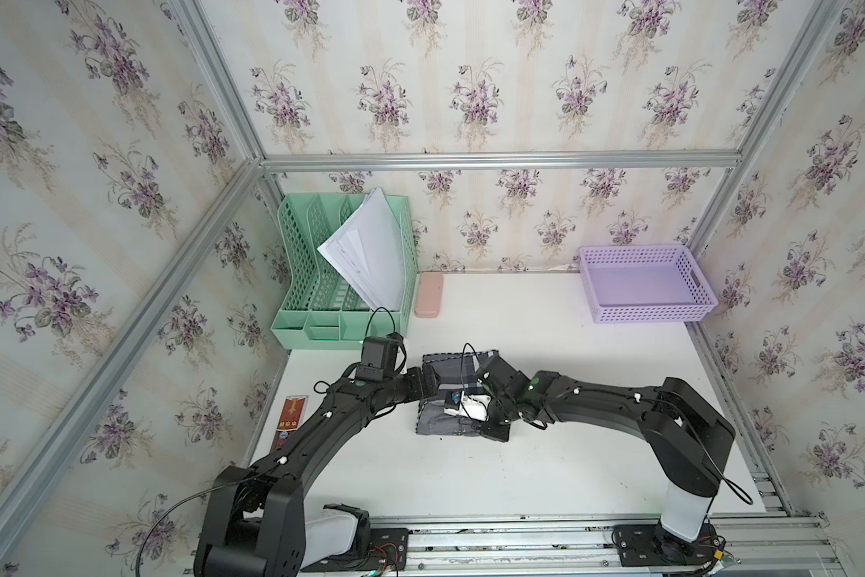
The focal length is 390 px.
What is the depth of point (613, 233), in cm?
118.2
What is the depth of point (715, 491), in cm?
46.7
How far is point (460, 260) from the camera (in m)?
1.243
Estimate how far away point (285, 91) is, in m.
0.858
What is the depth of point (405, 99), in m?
0.885
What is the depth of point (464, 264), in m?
1.254
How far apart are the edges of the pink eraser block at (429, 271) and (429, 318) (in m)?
0.179
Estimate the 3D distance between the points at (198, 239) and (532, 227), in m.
0.818
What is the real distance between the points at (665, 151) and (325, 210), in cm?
92.3
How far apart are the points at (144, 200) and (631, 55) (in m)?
0.978
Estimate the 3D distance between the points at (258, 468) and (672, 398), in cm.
52.3
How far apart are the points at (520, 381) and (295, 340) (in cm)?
64.6
